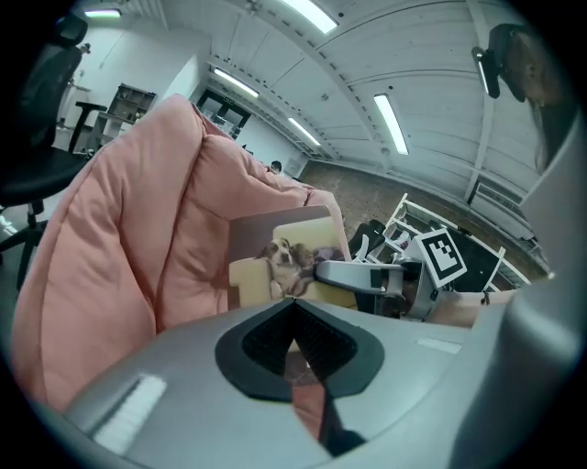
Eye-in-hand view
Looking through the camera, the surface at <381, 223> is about 206.3 centimeters away.
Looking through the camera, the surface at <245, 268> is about 16.4 centimeters away.
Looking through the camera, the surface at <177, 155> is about 19.1 centimeters away.
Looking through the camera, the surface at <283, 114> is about 365.5 centimeters away.
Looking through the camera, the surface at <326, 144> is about 419.4 centimeters away.
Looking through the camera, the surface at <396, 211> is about 245.6 centimeters away.
